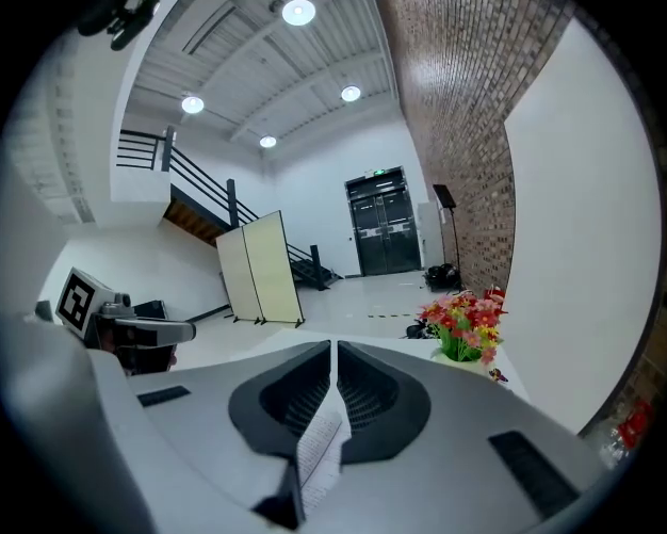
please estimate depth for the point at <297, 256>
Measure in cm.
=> It's 537.2 centimetres away.
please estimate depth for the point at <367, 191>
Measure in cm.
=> It's 491.1 centimetres away.
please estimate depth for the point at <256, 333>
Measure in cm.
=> It's 246.4 centimetres away.
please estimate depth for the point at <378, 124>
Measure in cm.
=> It's 416.1 centimetres away.
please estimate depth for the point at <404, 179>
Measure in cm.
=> It's 432.4 centimetres away.
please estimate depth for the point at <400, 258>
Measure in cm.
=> It's 488.7 centimetres away.
